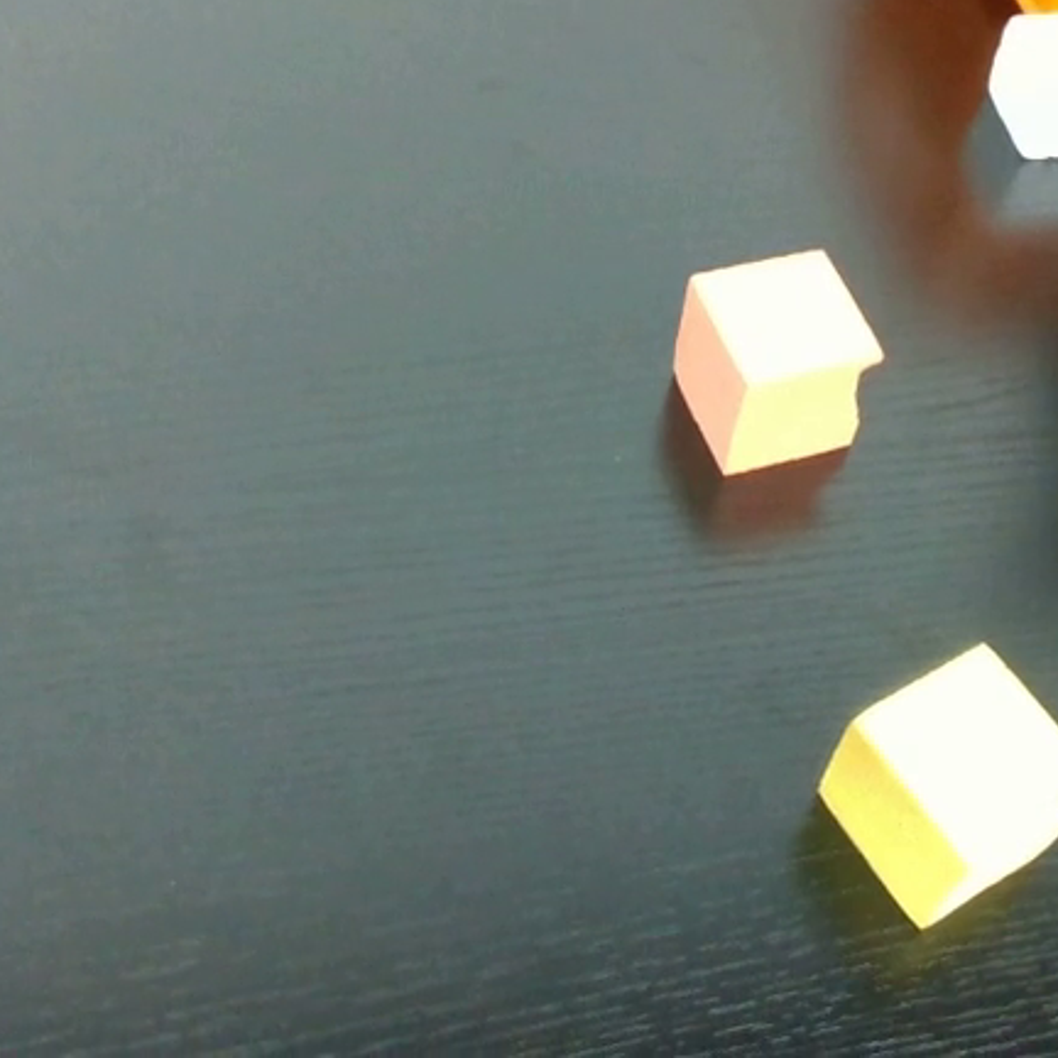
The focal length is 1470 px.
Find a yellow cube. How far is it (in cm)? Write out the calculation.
Pixel: (958, 782)
Endpoints: (857, 852), (1047, 713)
Apparent size = √((1047 − 857)² + (852 − 713)²) = 235 px
Real size ≈ 5.0 cm
Depth = focal length × real size / apparent size = 1470 × 5.0 / 235 = 31.3 cm
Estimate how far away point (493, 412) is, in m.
0.386
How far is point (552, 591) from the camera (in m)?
0.354
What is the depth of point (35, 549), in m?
0.349
